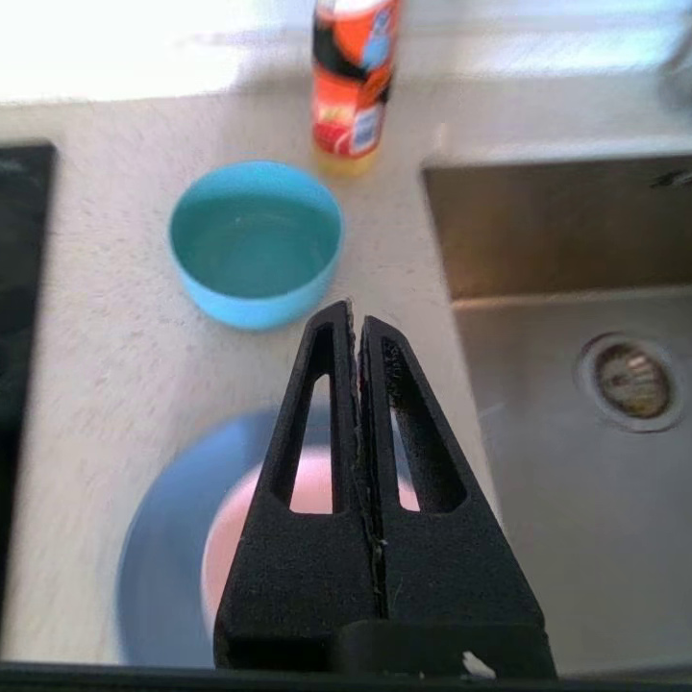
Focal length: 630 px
Side to side, the width of the teal bowl is about one hundred twelve millimetres.
